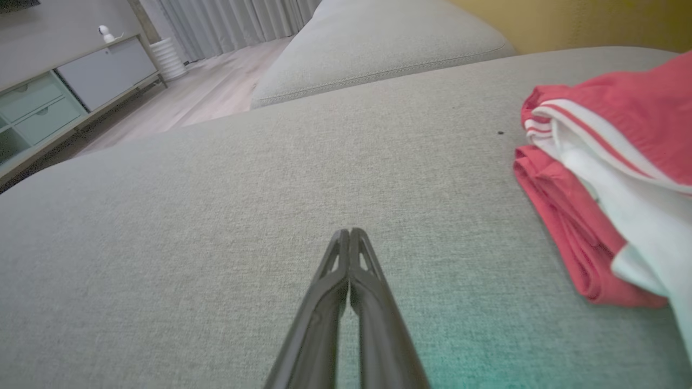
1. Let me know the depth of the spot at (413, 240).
Estimated at 14.6 centimeters.
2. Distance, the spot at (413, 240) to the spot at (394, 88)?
The distance is about 22.6 centimeters.
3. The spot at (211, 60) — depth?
309.8 centimeters from the camera.
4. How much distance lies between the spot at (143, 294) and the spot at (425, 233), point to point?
It's about 17.4 centimeters.
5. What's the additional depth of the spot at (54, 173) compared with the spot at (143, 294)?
Roughly 23.1 centimeters farther from the camera.
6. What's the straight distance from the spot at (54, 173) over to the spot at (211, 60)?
It comes to 343.4 centimeters.
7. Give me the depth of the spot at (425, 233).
About 14.8 centimeters from the camera.
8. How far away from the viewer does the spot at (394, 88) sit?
Approximately 30.5 centimeters.
